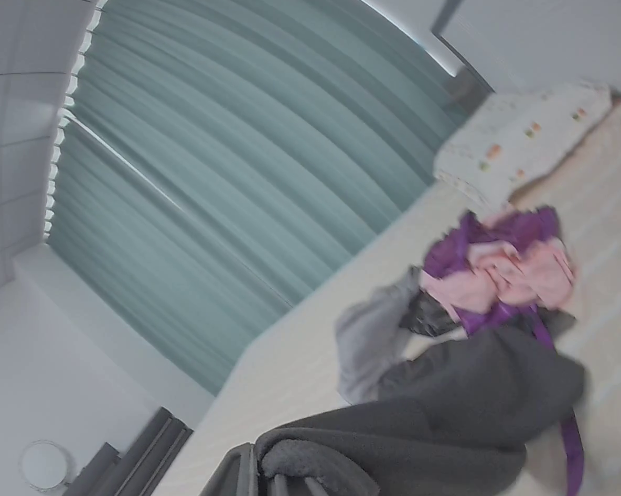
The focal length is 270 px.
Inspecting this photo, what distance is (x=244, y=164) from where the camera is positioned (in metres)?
1.667

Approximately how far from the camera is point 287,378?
828mm

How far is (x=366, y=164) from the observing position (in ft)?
5.101

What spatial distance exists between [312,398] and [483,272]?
480 millimetres

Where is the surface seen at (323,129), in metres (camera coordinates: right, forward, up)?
(0.086, 1.523, 0.665)

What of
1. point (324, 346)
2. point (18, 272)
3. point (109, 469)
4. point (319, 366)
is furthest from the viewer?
point (18, 272)

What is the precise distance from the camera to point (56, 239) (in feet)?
7.400

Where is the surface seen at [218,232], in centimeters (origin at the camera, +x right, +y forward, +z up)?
(-64.4, 187.2, 12.2)

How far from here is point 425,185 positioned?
5.023 ft

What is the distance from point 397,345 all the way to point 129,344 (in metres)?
2.851

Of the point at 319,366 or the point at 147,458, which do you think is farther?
the point at 147,458

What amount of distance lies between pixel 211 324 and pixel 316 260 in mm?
1150

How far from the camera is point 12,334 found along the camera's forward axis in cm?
165.4

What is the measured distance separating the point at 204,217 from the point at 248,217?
1.110ft

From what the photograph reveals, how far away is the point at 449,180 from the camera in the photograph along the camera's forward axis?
992mm

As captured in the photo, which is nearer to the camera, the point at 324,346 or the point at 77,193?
the point at 324,346

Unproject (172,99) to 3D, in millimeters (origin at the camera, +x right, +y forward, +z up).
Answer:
(-842, 1568, 1013)

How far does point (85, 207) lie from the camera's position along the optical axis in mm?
2010

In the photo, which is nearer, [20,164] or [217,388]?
[20,164]

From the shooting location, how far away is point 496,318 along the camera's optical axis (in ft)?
1.268

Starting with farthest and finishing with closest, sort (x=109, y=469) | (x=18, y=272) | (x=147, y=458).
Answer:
(x=18, y=272), (x=147, y=458), (x=109, y=469)

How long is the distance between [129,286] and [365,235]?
7.218 feet

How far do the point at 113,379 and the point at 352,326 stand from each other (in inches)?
113.88
